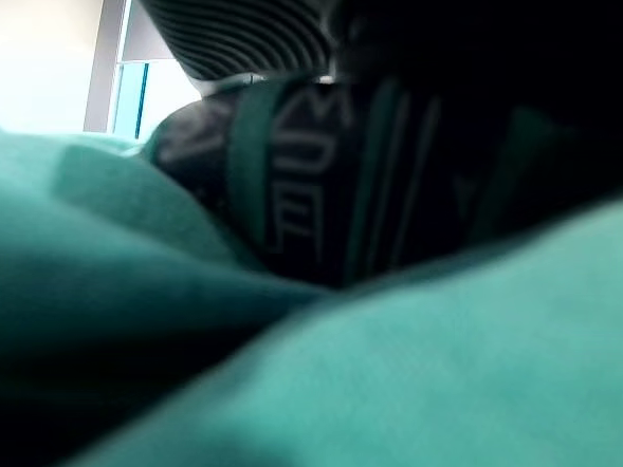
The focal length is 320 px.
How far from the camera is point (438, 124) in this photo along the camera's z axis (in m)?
0.070

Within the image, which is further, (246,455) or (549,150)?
(549,150)

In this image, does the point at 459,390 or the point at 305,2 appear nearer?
the point at 459,390

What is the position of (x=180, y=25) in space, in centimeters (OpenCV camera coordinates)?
(-3.4, -5.4, 8.5)

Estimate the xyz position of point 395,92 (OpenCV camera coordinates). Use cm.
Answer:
(1.9, -3.1, 7.3)

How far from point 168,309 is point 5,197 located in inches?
1.54

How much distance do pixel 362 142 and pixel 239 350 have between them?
5.2 cm

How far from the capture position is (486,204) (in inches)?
2.76

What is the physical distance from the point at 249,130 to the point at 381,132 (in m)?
0.031

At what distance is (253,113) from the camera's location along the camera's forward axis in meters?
0.080

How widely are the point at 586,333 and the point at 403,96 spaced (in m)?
0.056

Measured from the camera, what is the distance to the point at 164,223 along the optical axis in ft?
0.233

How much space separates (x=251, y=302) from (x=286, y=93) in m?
0.051

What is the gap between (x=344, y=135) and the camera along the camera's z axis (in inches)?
2.91

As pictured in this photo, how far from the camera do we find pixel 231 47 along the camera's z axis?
0.284ft

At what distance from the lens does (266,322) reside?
0.064 meters

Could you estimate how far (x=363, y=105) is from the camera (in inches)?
2.94

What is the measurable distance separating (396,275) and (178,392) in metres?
0.049

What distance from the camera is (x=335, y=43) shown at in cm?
6.8

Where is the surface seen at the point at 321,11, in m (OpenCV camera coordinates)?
(0.002, -0.046, 0.068)
